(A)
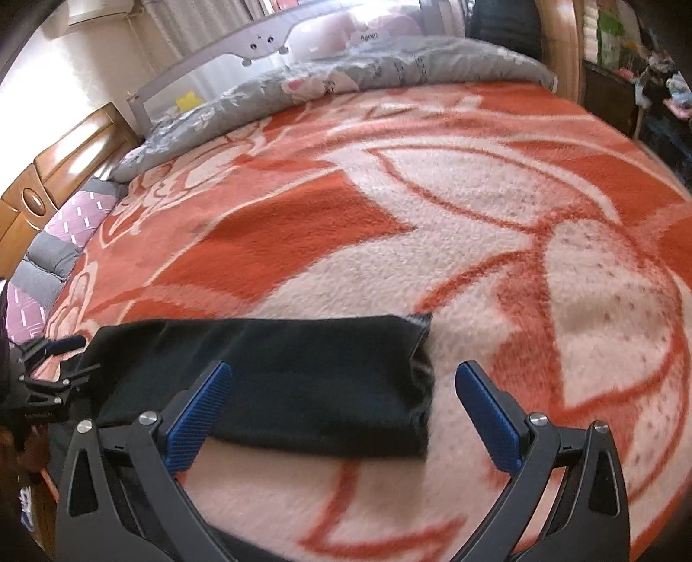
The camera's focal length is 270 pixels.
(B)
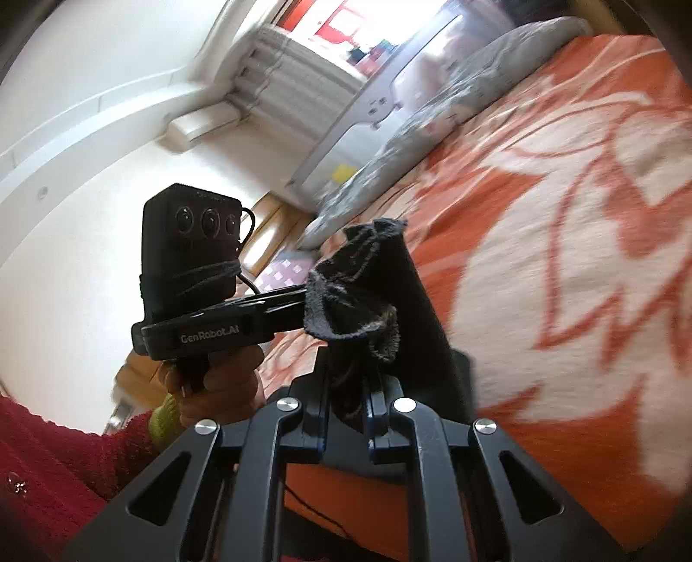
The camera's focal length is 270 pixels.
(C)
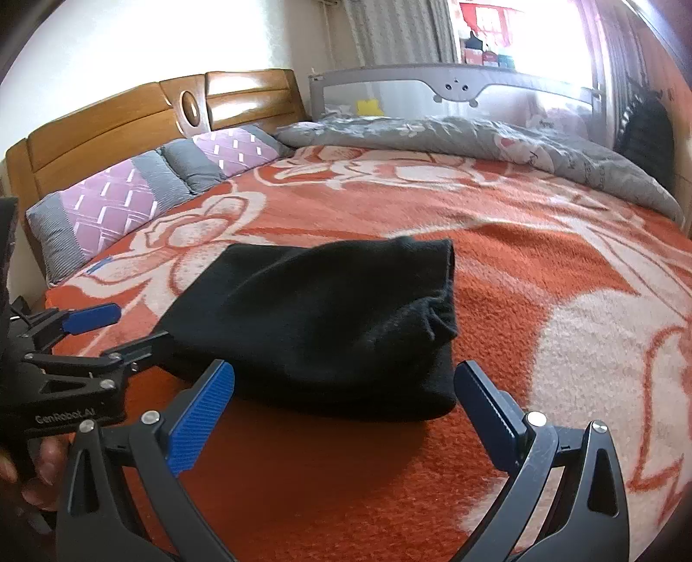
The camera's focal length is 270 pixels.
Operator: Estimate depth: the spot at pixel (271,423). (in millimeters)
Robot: roughly 173 millimeters
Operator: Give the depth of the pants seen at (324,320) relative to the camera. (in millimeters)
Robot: roughly 173 millimeters
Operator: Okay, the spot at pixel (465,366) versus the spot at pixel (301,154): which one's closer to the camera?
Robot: the spot at pixel (465,366)
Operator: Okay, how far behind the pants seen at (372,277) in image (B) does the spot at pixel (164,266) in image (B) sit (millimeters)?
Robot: roughly 28 millimeters
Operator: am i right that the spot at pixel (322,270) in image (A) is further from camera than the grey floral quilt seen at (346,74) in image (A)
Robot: nope
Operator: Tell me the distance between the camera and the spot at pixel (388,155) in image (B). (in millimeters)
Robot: roughly 1077 millimeters
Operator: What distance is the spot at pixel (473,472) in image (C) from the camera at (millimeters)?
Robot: roughly 123 millimeters
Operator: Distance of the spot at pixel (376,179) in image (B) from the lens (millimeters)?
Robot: roughly 1125 millimeters
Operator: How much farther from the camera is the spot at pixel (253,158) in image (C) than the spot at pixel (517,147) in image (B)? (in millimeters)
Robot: 685 millimeters
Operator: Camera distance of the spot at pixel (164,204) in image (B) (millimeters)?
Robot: roughly 136 millimeters
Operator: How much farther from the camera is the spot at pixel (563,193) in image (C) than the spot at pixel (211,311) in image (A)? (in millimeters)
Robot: 234 millimeters
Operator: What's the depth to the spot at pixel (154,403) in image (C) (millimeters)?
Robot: roughly 186 millimeters
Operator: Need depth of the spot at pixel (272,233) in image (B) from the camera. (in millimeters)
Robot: roughly 1965 millimeters
